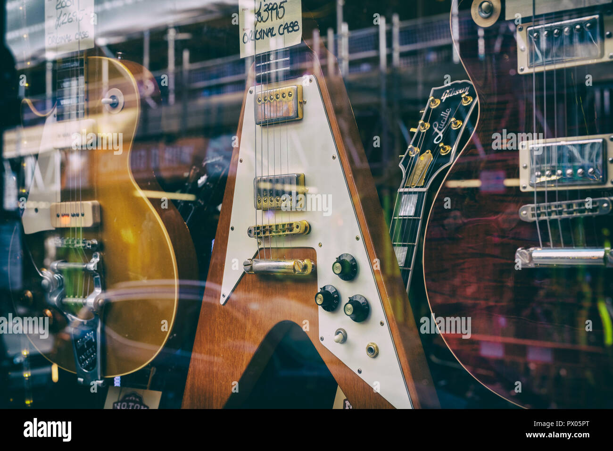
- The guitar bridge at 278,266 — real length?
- 91 millimeters
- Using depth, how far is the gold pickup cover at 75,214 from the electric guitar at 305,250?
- 394 millimeters
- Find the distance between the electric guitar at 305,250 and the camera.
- 888 millimeters
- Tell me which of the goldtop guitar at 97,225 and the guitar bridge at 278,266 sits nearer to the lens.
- the guitar bridge
